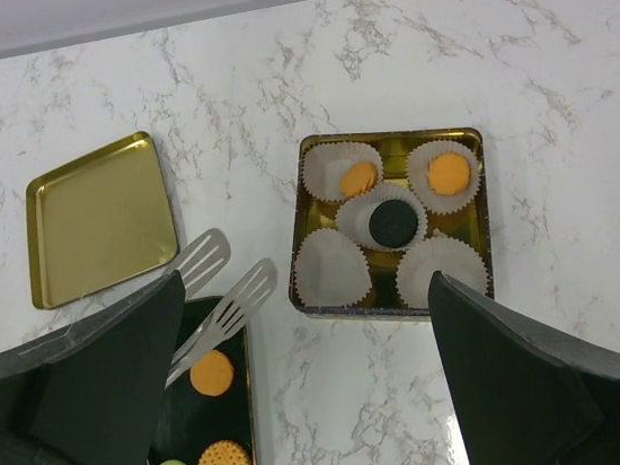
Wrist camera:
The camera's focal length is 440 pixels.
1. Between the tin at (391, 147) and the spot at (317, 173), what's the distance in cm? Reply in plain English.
The spot at (317, 173) lies at a distance from the tin at (391, 147) of about 7.9 cm.
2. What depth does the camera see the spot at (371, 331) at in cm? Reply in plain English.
The spot at (371, 331) is at a depth of 41.2 cm.
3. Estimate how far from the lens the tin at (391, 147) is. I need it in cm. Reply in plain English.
The tin at (391, 147) is at a depth of 43.5 cm.
